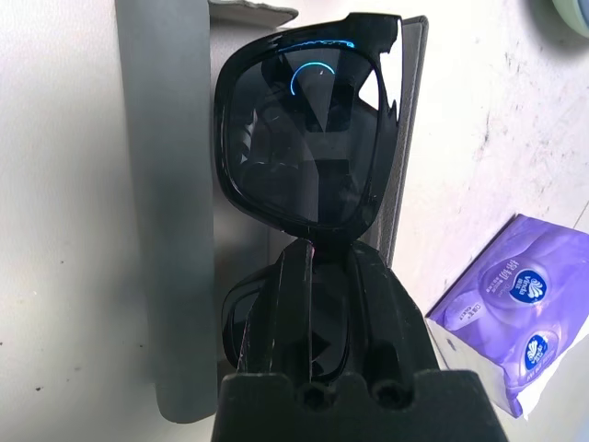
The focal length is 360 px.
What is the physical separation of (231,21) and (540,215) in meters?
0.32

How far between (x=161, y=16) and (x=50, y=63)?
0.04m

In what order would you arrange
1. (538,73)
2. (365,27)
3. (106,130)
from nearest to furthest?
(365,27), (106,130), (538,73)

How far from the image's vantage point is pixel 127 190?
129mm

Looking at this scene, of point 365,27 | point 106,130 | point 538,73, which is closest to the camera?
point 365,27

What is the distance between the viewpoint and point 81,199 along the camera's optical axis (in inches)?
4.79

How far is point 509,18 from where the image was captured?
214 mm

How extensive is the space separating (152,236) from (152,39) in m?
0.06

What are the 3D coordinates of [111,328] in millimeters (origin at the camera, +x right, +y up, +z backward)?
(-71, -42, -142)

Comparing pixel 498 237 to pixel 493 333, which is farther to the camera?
pixel 498 237

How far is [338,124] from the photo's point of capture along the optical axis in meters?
0.10

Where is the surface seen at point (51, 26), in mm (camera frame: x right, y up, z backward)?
(-69, 56, -103)

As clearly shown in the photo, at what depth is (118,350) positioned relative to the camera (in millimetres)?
146

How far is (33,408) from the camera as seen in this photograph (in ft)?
0.44

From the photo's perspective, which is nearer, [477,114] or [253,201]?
[253,201]

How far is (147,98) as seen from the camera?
105 millimetres

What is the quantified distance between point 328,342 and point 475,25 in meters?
0.19

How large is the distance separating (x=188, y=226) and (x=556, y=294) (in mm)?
246

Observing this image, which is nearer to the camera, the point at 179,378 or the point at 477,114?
the point at 179,378

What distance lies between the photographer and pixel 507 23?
0.703 feet

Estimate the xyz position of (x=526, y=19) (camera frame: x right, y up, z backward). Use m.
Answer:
(0.147, 0.125, -0.223)

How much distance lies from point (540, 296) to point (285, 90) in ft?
0.76

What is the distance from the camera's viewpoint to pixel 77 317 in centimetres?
13.3
